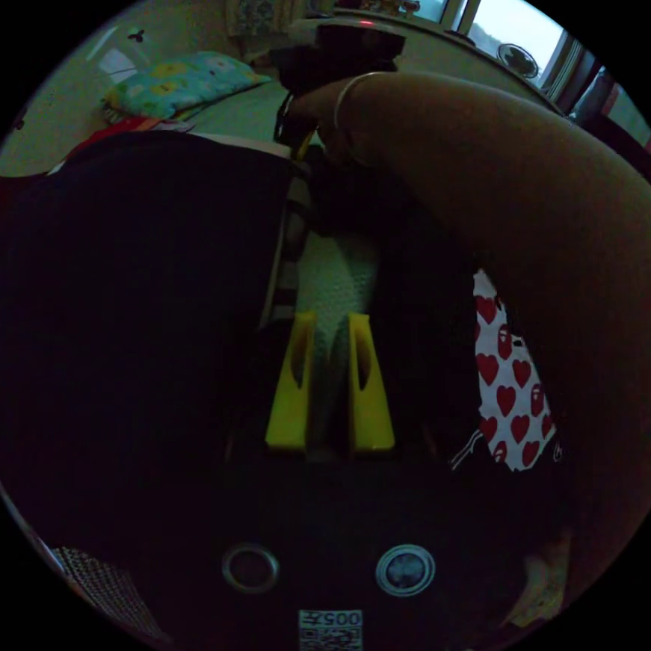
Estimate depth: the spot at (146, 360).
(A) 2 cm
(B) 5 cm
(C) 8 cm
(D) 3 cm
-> C
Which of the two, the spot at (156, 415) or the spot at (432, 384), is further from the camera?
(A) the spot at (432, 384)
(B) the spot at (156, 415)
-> A
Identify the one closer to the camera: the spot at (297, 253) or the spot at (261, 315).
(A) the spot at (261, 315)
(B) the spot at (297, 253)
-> A
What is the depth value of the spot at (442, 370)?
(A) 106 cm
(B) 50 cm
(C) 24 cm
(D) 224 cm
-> C
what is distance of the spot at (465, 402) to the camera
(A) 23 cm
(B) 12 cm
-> A
